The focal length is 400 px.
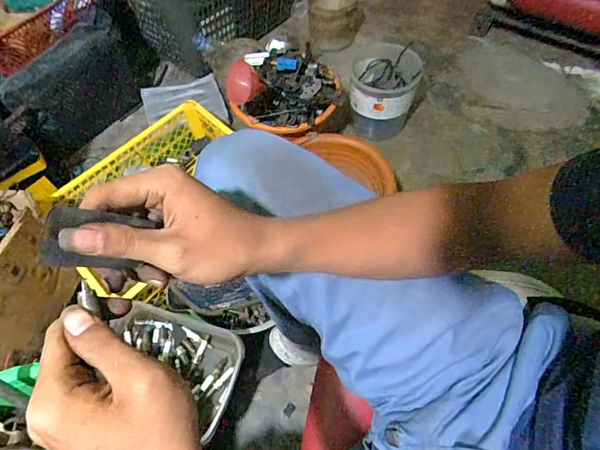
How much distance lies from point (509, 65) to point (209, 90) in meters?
0.845

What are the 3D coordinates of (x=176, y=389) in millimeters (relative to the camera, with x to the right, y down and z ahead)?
(-68, 90, 216)

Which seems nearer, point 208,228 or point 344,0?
point 208,228

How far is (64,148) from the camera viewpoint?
0.963 meters

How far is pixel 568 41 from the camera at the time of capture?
3.632 ft

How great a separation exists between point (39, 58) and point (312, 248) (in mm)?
924

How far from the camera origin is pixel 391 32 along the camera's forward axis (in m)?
1.363

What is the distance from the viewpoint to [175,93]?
1095 millimetres

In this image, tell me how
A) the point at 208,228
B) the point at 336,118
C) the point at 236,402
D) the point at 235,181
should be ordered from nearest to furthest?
the point at 208,228 < the point at 235,181 < the point at 236,402 < the point at 336,118

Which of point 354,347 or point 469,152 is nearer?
point 354,347

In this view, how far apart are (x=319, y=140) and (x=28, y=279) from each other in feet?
1.963

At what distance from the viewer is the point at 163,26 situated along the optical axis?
102.5 centimetres

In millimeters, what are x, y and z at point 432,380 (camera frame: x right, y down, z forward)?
(139, 164, 419)

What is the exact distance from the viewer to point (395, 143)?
3.304 feet

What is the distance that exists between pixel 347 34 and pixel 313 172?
935mm

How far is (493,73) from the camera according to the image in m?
1.141

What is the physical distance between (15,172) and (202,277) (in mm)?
804

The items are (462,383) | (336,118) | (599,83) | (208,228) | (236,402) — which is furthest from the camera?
(599,83)

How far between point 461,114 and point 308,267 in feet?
2.932

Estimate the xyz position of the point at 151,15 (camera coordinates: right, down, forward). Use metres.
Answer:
(-0.377, -0.530, 0.995)

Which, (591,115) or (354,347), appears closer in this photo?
(354,347)

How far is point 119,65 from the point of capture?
1023 millimetres

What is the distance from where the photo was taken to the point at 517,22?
1121 mm
